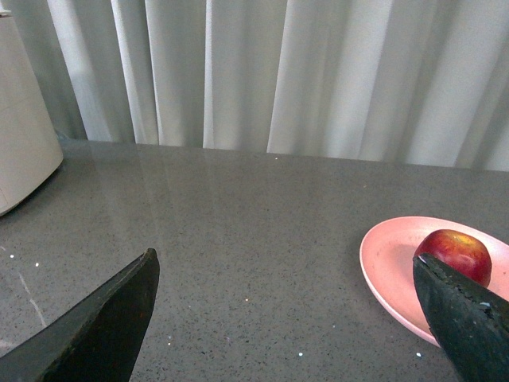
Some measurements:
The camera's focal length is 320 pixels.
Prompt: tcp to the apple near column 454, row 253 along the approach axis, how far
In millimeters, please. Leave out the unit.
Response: 199

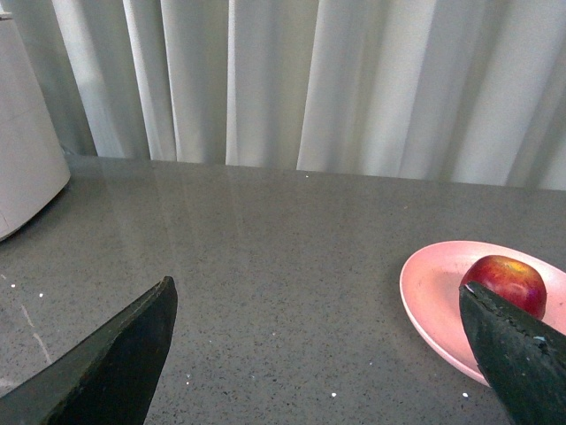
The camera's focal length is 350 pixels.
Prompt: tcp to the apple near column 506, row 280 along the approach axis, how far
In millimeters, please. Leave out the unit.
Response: 201

